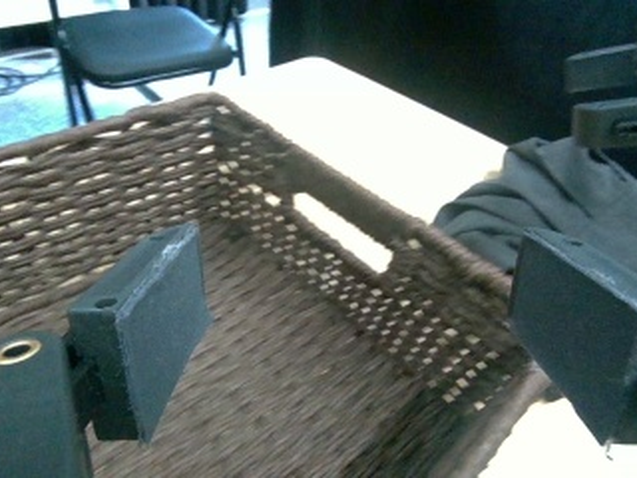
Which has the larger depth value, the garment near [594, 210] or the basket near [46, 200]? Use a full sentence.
Of the garment near [594, 210] and the basket near [46, 200], the one sitting further away is the garment.
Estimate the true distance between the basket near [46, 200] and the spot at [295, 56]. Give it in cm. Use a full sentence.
distance from the basket near [46, 200] to the spot at [295, 56] is roughly 139.7cm
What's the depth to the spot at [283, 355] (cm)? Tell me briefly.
The camera is separated from the spot at [283, 355] by 28.6cm.
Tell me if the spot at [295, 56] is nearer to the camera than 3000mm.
Yes.
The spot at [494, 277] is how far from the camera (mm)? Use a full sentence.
From where the picture was taken, the spot at [494, 277] is about 199mm away.
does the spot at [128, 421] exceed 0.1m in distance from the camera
No.
